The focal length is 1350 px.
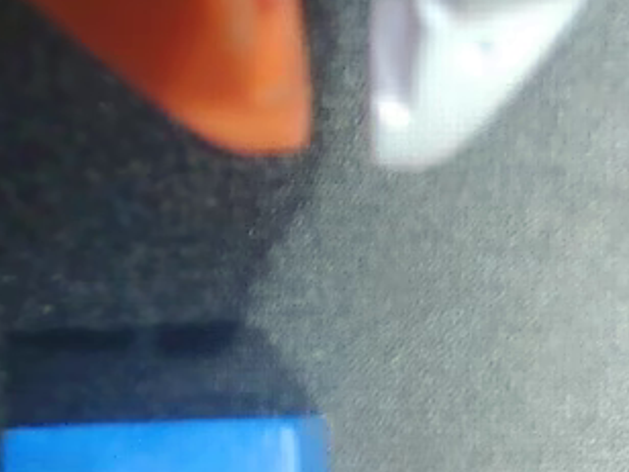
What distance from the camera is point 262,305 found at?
12.0 centimetres

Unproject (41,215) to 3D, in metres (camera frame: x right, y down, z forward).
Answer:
(-0.025, -0.002, 0.122)

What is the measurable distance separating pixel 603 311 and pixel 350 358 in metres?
0.023

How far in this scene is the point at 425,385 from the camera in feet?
0.388

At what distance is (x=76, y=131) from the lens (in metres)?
0.122

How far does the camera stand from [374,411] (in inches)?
4.66

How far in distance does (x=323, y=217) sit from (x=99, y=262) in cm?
2.1

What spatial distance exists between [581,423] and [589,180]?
2.2cm

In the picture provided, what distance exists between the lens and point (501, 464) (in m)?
0.117

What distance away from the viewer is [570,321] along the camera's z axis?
117mm

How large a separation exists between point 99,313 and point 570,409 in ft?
0.141

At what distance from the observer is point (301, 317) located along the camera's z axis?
0.119 m

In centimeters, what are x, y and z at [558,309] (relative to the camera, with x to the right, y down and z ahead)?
(2.2, 0.6, 11.8)

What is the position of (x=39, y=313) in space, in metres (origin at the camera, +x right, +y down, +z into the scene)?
(-0.025, 0.007, 0.121)

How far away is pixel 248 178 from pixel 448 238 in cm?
1.9

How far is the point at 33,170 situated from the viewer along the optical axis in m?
0.122

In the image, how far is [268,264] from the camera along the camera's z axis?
4.72 inches
